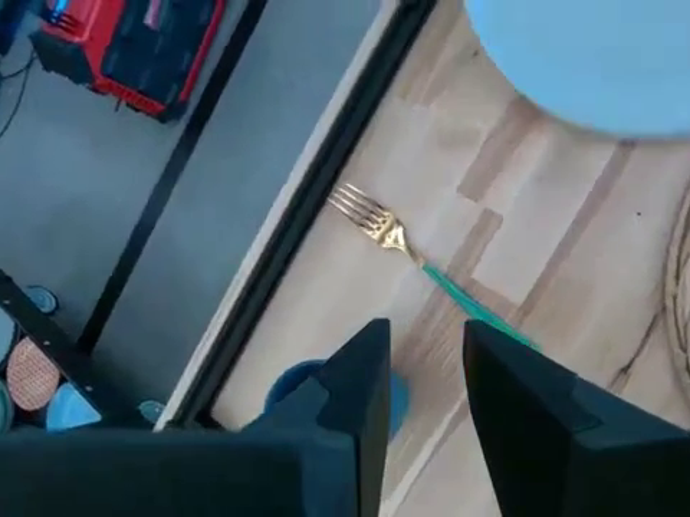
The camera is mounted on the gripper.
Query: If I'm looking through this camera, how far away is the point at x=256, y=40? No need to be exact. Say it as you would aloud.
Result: One hundred fifty-three centimetres
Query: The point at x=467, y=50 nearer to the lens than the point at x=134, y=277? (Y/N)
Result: Y
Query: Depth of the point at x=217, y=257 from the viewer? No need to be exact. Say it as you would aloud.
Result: One hundred fifty-two centimetres
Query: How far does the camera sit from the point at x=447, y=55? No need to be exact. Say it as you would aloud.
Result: Thirty-seven centimetres
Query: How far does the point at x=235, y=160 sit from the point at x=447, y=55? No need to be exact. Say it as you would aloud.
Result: One hundred twenty-three centimetres
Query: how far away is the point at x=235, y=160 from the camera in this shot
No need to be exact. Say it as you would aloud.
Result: One hundred fifty-two centimetres
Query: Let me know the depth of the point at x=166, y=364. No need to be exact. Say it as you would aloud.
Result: One hundred fifty-seven centimetres
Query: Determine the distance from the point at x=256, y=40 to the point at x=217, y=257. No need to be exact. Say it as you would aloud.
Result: Seventy-one centimetres
